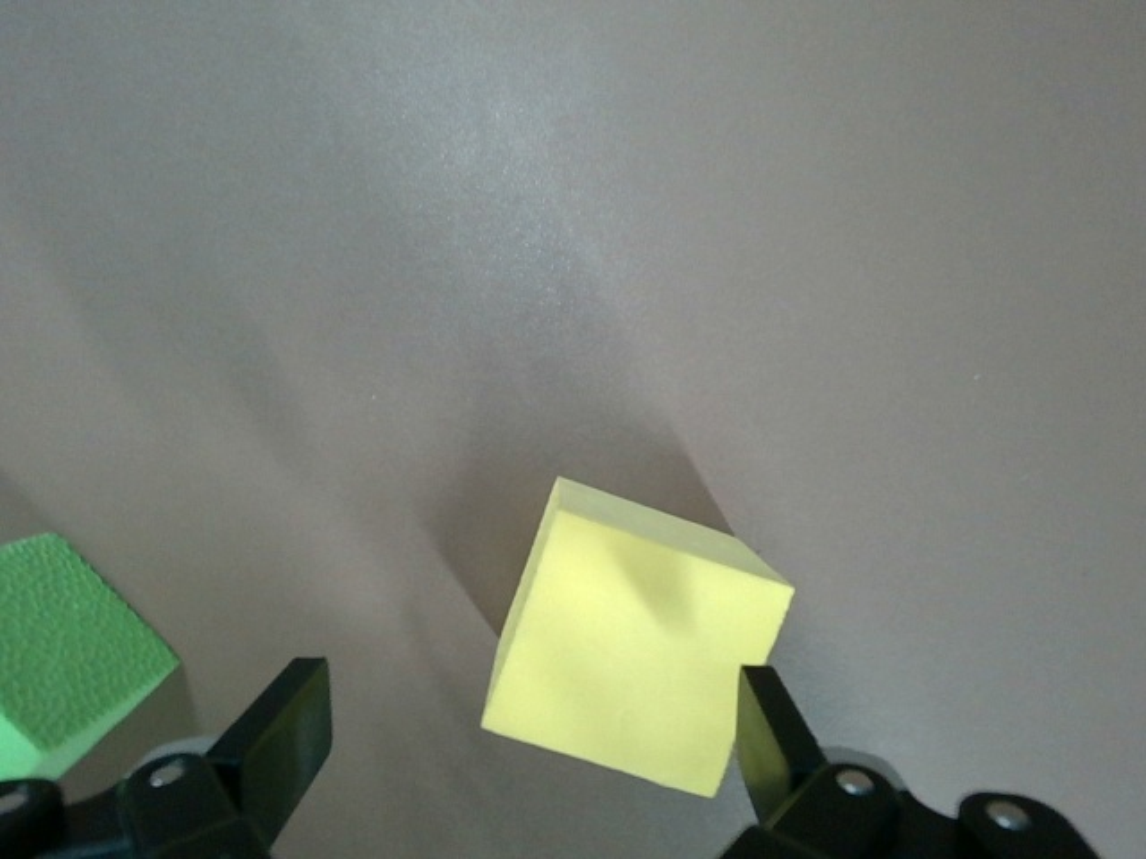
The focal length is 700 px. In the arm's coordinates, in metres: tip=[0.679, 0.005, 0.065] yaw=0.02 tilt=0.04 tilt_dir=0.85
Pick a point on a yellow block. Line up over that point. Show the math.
Yellow block: pixel (636, 654)
Where the gripper would land: (536, 682)
Gap right in the picture: about 0.025 m
Gap up in the picture: about 0.006 m
Picture right, in the arm's axes = (cos(yaw), sin(yaw)) = (cos(0.02), sin(0.02)) = (1.000, 0.020)
Picture up, in the arm's axes = (-sin(yaw), cos(yaw)) = (-0.020, 1.000)
Move = gap right * picture right + gap up * picture up = 0.025 * (1.000, 0.020) + 0.006 * (-0.020, 1.000) = (0.025, 0.007) m
Goal = tip + move = (0.679, 0.005) + (0.025, 0.007) = (0.704, 0.012) m
Distance to move = sqrt(0.025^2 + 0.007^2) = 0.026 m
Lined up before moving (within 0.02 m)? 0.026 >= 0.02, so no
